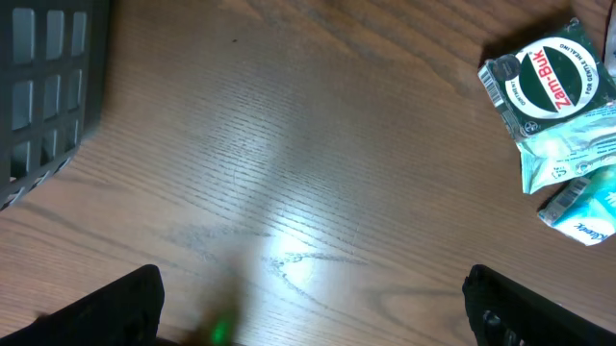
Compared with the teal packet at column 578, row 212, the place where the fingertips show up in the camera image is lower.
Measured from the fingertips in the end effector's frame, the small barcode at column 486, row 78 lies 13.2 centimetres right, 3.5 centimetres up and 16.8 centimetres forward.
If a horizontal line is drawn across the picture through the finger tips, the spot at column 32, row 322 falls below it.
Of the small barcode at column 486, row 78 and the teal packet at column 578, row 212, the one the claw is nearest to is the small barcode.
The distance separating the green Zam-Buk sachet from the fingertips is 22.5 centimetres.
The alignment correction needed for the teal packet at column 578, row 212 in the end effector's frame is 22.5 centimetres right and 7.1 centimetres down.
